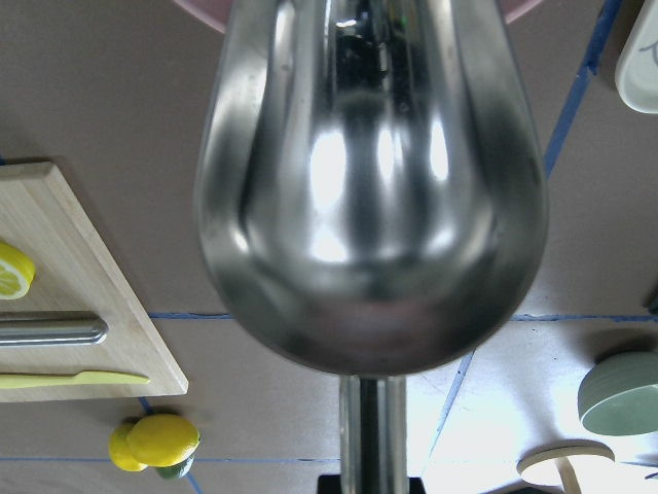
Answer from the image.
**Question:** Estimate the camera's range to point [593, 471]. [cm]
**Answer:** 78.2 centimetres

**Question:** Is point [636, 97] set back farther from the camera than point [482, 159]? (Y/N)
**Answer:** Y

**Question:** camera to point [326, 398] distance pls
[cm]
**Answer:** 61.1 centimetres

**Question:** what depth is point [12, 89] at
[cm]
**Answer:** 29.8 centimetres

